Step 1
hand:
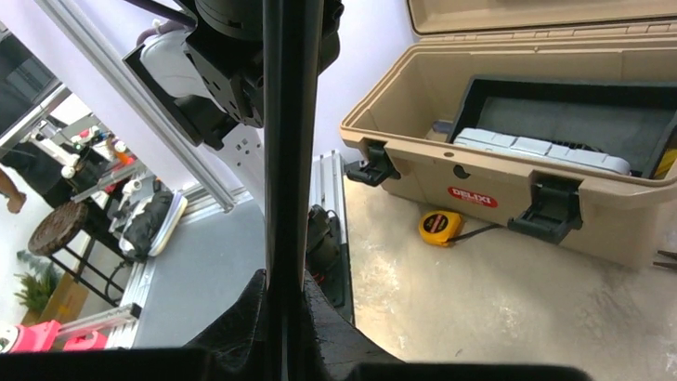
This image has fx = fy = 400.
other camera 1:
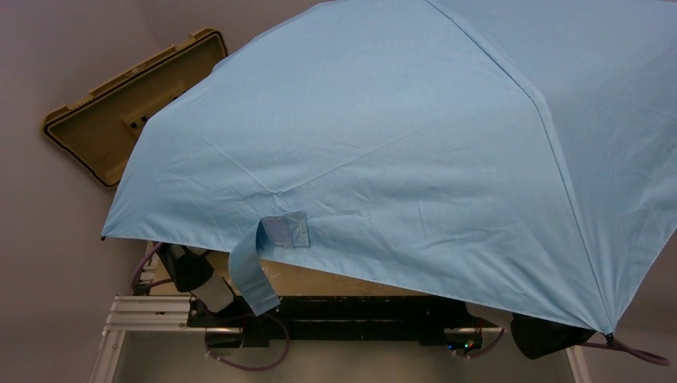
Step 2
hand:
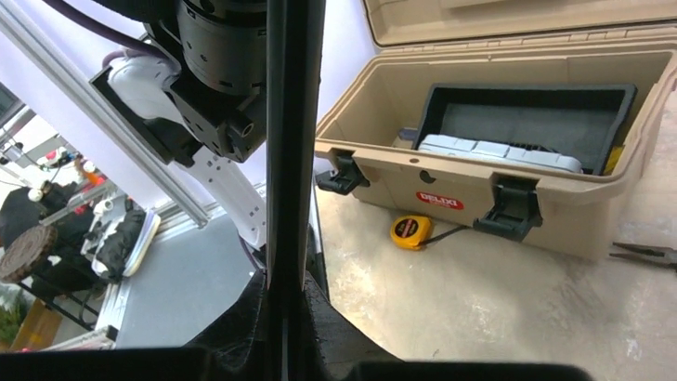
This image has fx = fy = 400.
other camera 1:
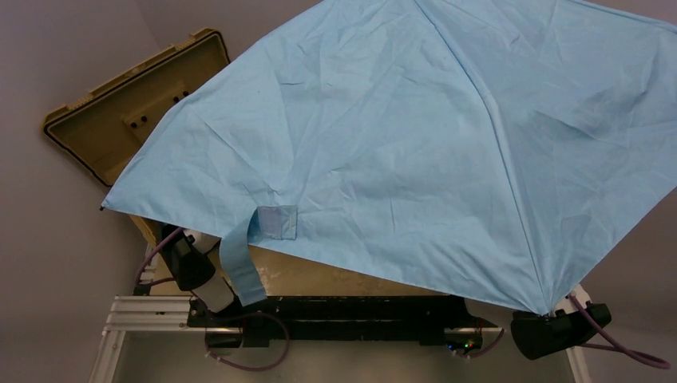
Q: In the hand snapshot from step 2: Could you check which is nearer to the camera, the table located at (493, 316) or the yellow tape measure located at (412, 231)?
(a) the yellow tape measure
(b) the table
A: b
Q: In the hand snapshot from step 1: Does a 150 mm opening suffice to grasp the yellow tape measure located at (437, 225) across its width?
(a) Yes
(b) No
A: a
